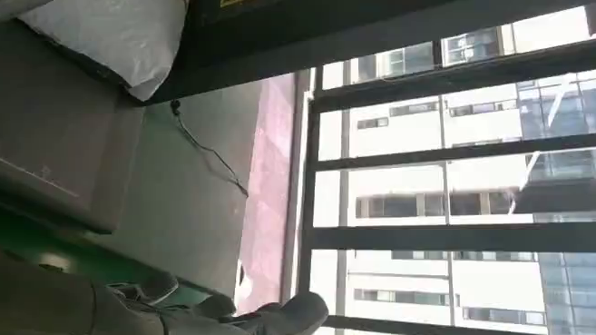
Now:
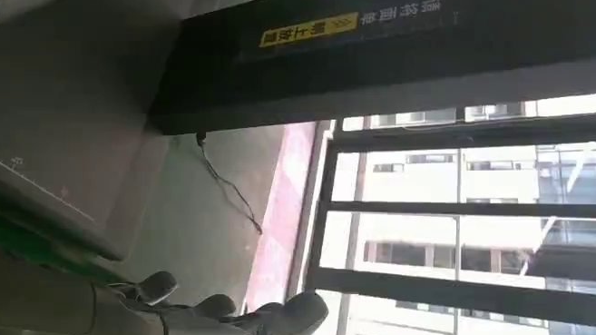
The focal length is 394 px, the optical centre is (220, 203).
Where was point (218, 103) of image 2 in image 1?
[185, 67]
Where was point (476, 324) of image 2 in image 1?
[469, 265]
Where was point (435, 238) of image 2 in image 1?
[424, 186]
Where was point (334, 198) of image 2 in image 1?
[321, 158]
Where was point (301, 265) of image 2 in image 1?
[295, 227]
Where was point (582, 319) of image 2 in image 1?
[569, 247]
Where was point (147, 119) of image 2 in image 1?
[119, 93]
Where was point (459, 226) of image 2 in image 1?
[446, 172]
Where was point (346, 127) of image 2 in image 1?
[325, 85]
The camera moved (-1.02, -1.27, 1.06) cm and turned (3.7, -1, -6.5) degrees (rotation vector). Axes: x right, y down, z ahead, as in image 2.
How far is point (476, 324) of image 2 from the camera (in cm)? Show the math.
In image 1: (469, 265)
Lens distortion: small
With the camera's turn undone = (469, 265) rotated by (-3.7, 1, 6.5) degrees = (472, 321)
Shift in x = 472 - 476 = -4 px, too small to triangulate
Estimated depth: about 204.4 cm
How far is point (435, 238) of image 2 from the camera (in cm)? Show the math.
In image 1: (424, 186)
Lens distortion: small
With the camera's turn undone = (424, 186) rotated by (-3.7, 1, 6.5) degrees = (432, 235)
Shift in x = 432 - 435 = -3 px, too small to triangulate
Estimated depth: about 230.3 cm
